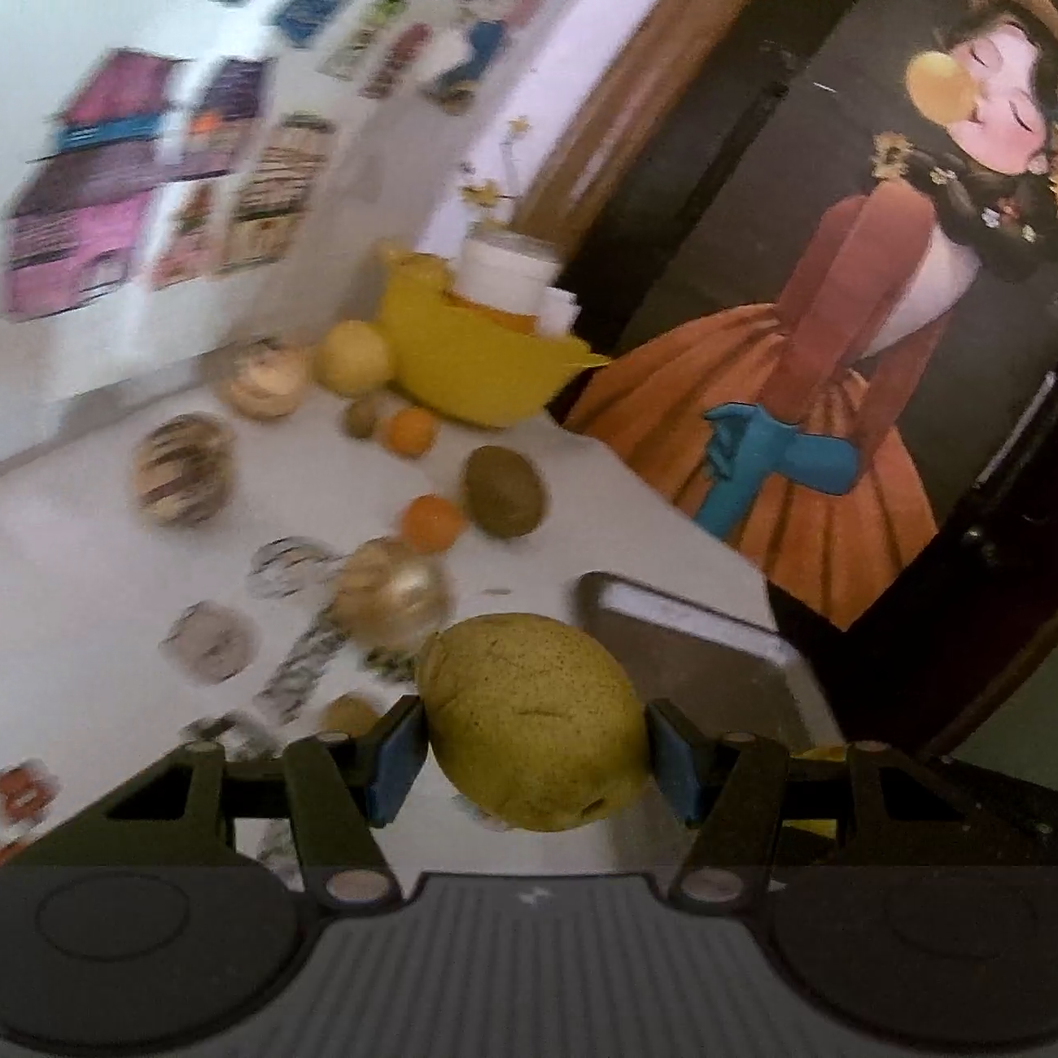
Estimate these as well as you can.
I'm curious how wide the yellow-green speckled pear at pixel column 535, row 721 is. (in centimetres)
5.0 cm
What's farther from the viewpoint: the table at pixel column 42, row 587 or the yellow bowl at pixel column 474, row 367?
the yellow bowl
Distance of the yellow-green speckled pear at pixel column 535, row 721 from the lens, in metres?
0.126 m
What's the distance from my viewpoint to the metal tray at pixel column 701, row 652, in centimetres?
40.0 cm
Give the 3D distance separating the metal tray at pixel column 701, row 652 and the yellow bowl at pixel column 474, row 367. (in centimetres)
26.6 cm
